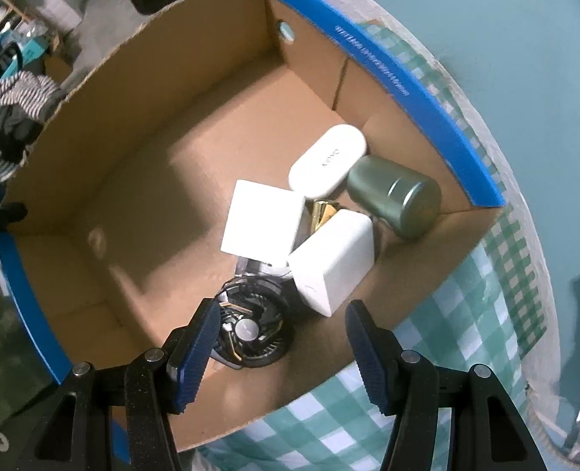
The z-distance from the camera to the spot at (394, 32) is 0.54 metres.
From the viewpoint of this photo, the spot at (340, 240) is 0.16 metres away.
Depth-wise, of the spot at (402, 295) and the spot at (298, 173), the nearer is the spot at (402, 295).
